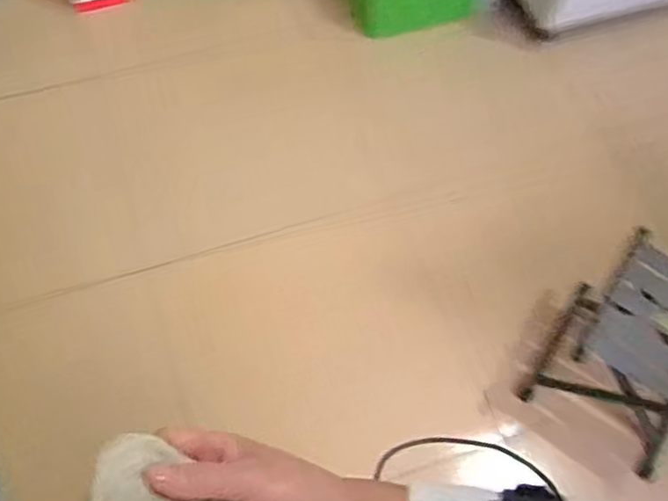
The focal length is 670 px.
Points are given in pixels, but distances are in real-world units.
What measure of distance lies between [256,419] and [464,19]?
46.99 inches

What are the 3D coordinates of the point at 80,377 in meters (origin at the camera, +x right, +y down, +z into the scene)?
(-0.563, 0.280, 1.448)

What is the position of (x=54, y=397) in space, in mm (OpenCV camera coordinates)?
(-614, 322, 1434)

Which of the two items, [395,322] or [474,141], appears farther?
[474,141]

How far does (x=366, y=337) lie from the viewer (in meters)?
1.524

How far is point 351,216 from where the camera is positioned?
1494mm

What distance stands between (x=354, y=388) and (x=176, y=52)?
108.5 cm

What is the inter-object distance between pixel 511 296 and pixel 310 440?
55.2 centimetres

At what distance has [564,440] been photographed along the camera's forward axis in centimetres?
136.8

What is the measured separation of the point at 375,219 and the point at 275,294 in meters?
0.281

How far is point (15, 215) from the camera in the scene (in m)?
1.708

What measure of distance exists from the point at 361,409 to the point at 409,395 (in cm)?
10.9

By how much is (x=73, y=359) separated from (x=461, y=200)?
93.5 cm

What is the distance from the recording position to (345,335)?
59.99 inches

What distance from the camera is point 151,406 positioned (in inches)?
56.67

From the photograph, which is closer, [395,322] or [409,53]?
[395,322]

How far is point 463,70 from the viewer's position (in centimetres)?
195.9

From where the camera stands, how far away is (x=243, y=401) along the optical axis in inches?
58.13

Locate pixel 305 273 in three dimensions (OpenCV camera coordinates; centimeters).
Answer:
(-6.8, 5.2, 151.6)

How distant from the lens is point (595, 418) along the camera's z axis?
4.471 feet
